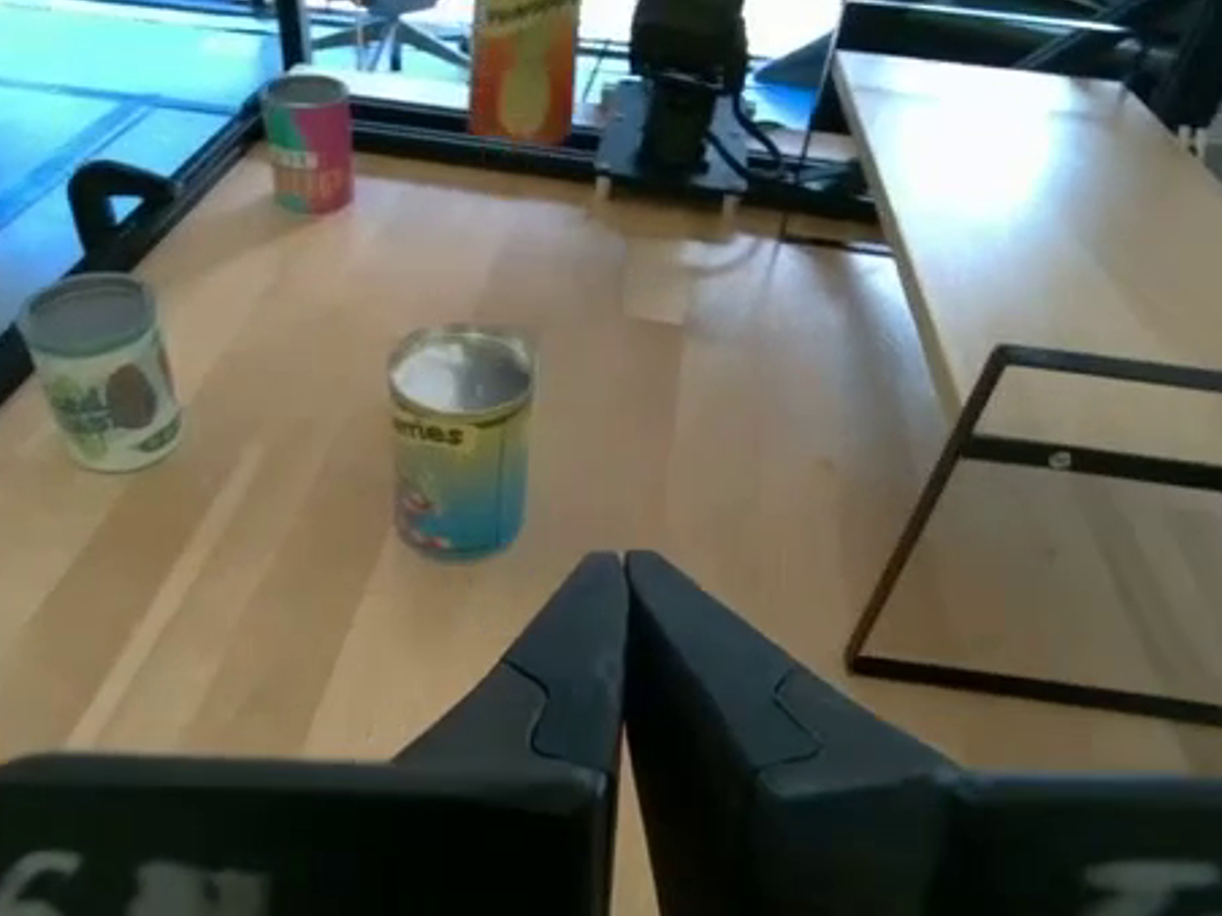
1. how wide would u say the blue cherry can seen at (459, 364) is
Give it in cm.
5.9 cm.
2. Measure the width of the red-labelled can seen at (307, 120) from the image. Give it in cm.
6.0 cm.
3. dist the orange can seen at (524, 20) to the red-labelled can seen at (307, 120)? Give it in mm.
175 mm.
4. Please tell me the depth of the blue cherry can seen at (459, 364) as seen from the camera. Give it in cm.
40.2 cm.
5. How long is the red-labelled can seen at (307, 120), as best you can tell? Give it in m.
0.100 m.
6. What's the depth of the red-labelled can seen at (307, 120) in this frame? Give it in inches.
25.3 in.
